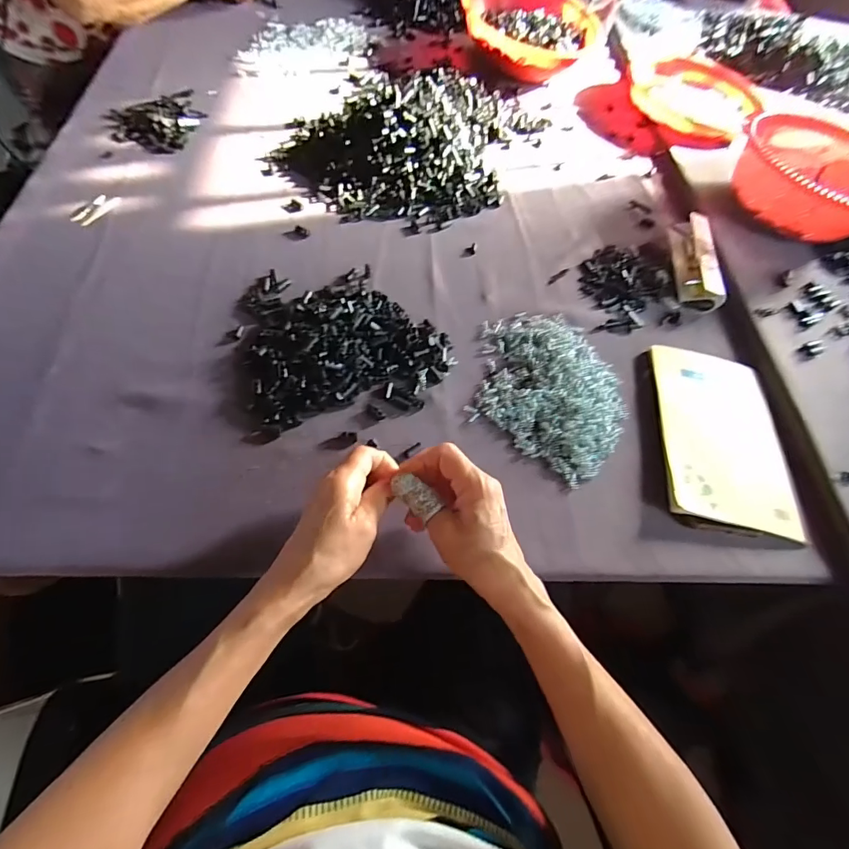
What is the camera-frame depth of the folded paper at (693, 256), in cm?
57.7
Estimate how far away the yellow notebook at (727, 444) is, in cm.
45.7
